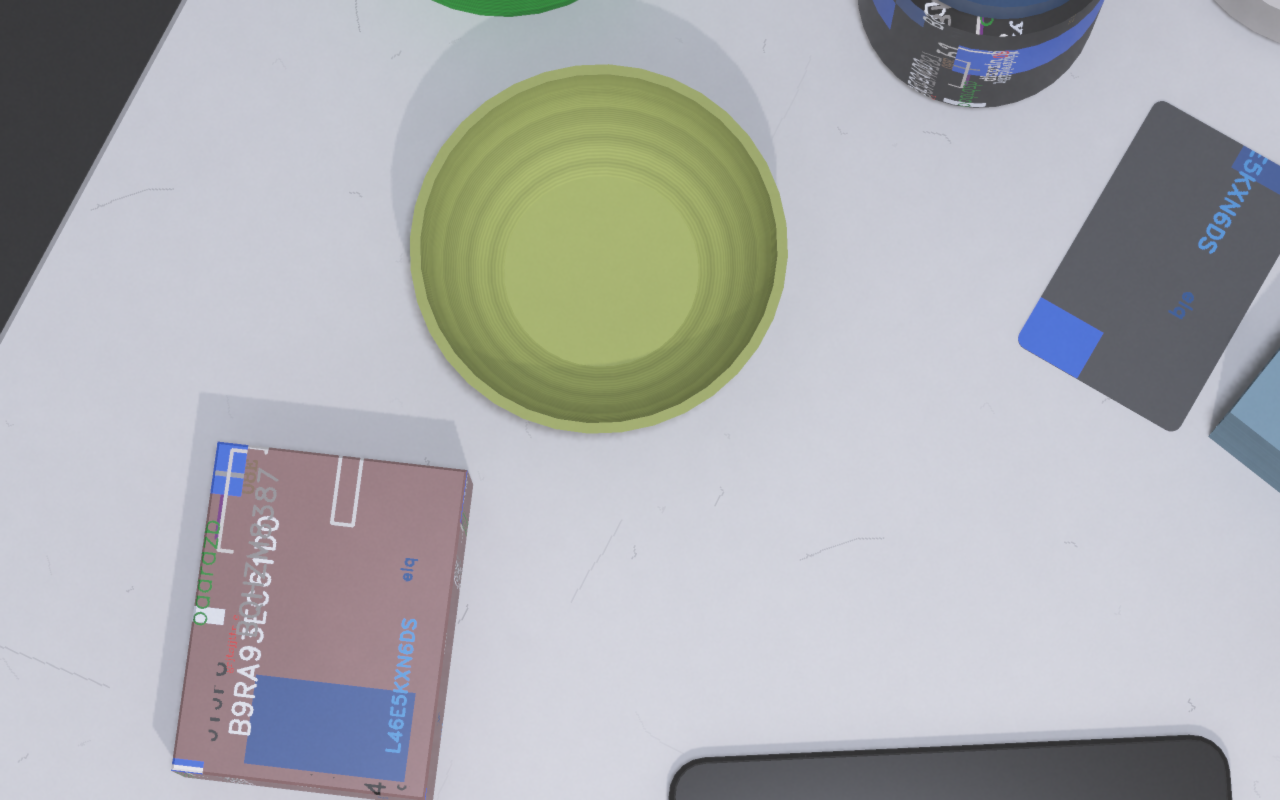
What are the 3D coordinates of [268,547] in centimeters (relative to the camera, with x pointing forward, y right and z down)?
(96.2, -10.5, 4.2)

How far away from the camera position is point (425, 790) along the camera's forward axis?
0.950m

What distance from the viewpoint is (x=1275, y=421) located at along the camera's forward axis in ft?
3.124

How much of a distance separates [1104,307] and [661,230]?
13.2cm

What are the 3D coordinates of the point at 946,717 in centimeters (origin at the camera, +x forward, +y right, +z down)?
(98.0, 8.8, 9.1)

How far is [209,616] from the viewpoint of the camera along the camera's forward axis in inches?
37.76

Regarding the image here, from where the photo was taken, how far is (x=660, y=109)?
3.245 ft

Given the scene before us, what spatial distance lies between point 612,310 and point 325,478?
10.0cm

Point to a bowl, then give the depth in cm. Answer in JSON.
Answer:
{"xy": [598, 248], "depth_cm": 100.1}

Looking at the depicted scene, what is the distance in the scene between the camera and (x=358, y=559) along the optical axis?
96.1 cm

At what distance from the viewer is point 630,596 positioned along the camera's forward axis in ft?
3.238

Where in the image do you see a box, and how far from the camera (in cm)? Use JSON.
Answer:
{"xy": [323, 623], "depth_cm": 95.8}

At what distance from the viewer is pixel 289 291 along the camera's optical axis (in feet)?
3.296

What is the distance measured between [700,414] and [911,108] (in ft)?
0.365

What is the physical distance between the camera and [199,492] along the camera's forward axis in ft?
3.262

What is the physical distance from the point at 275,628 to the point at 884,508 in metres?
0.179

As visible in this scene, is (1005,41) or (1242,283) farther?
(1242,283)
